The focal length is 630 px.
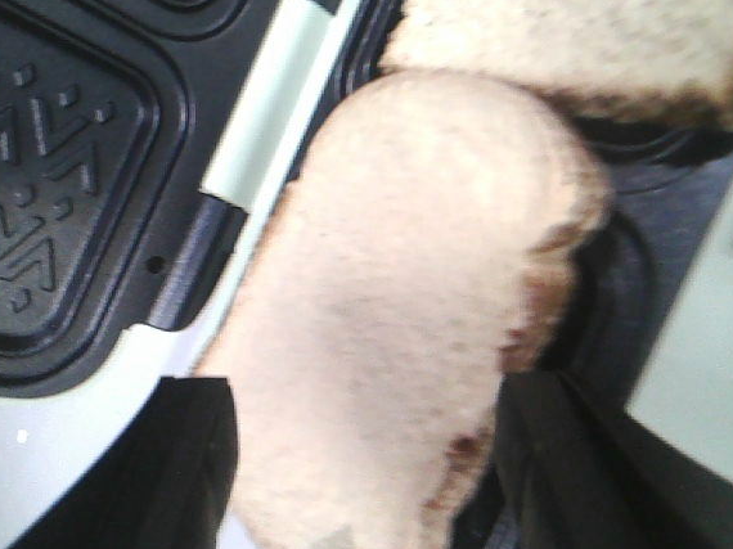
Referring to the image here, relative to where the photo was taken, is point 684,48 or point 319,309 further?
point 319,309

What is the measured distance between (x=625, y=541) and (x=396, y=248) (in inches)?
4.15

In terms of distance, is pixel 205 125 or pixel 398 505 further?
pixel 205 125

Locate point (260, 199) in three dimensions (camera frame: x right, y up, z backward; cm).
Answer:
(-4.0, 2.8, -23.4)

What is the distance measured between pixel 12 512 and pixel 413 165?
0.358 metres

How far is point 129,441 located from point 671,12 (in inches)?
5.80

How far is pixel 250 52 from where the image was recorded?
226 millimetres

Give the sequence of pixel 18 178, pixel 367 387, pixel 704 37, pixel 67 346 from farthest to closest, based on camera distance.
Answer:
pixel 67 346 → pixel 18 178 → pixel 367 387 → pixel 704 37

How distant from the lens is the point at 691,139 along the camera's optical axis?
14.6 cm

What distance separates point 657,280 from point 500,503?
0.065 m

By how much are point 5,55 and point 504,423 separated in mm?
176

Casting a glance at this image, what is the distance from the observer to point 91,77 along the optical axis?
201mm

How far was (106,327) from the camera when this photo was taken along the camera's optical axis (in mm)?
224

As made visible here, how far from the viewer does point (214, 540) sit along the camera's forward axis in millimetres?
101

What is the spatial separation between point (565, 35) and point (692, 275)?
0.070m

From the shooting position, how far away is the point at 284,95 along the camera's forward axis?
0.762ft

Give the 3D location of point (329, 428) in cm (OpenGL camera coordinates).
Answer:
(-1.0, -4.1, -17.2)

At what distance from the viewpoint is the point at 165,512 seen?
0.269ft

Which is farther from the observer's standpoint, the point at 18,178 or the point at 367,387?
the point at 18,178

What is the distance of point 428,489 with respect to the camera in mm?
151

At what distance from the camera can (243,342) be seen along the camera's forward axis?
7.89 inches

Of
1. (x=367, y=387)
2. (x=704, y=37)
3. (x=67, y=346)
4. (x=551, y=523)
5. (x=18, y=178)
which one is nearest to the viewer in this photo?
(x=551, y=523)

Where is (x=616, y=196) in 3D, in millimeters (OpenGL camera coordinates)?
(60, 19, -154)
